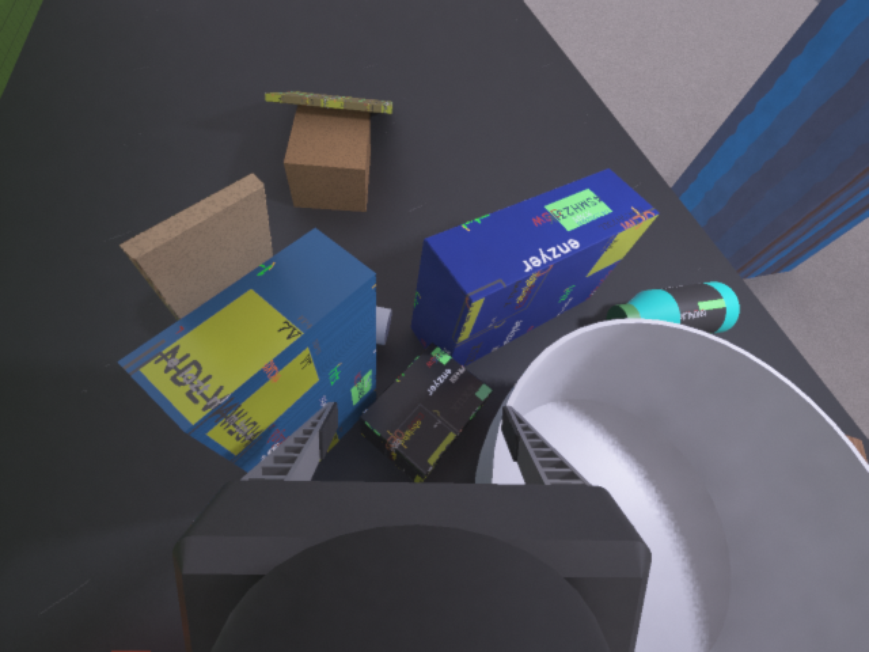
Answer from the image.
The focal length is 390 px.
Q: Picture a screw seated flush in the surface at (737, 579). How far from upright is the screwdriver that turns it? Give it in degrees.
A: 70°
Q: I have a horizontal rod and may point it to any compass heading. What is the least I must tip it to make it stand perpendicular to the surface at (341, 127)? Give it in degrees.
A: 90°
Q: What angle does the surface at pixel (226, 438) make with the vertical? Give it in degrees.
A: 0°
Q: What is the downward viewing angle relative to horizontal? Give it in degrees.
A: 59°
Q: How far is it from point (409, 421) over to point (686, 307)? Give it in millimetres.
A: 266 mm
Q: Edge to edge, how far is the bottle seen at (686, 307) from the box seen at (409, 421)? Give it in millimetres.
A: 146 mm
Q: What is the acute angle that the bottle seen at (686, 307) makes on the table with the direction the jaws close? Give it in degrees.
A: 13°
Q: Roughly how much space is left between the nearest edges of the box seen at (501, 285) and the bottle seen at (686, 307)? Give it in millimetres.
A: 24 mm
